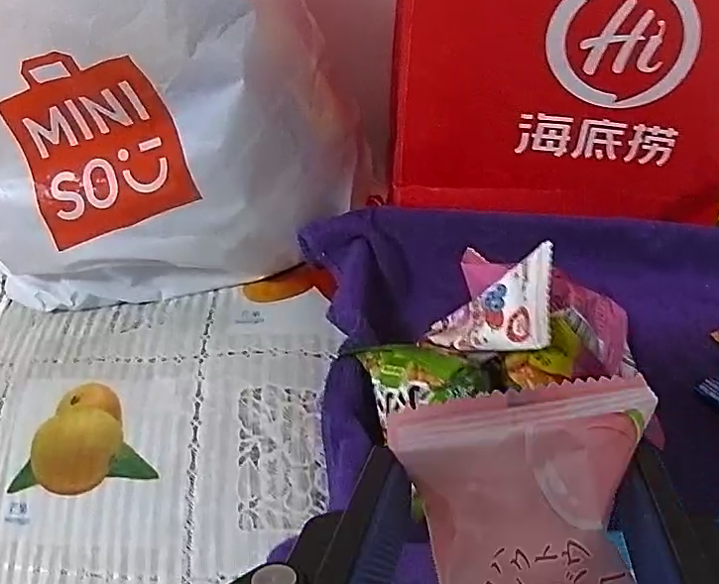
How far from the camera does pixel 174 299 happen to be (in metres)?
0.359

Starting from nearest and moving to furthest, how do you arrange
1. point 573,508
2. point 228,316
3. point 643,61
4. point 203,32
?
point 573,508 < point 203,32 < point 643,61 < point 228,316

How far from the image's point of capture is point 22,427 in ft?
0.962

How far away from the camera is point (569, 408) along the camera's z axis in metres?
0.105

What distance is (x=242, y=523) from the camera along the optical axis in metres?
0.259

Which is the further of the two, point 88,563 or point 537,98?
point 537,98

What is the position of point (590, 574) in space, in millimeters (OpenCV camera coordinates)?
(41, 53, 99)

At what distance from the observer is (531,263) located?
0.228 metres

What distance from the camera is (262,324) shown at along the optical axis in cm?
34.2

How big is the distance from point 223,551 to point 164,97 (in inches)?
7.88

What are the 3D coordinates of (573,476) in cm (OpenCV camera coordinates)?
(3.8, 3.4, 10.2)

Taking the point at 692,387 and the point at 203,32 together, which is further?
the point at 692,387

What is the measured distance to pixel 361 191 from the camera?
38.2 centimetres

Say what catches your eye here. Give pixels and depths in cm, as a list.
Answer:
- white MINISO bag (77, 38): 22.5 cm
- red paper bag (604, 16): 26.4 cm
- fruit-print bed cover (77, 443): 28.8 cm
- purple cloth (623, 255): 35.6 cm
- pale pink snack packet (544, 561): 10.0 cm

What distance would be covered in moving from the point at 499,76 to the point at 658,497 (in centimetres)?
25.9

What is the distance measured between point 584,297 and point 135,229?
224 millimetres

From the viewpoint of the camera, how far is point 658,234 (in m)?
0.351

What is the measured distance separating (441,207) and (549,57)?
11.1 centimetres
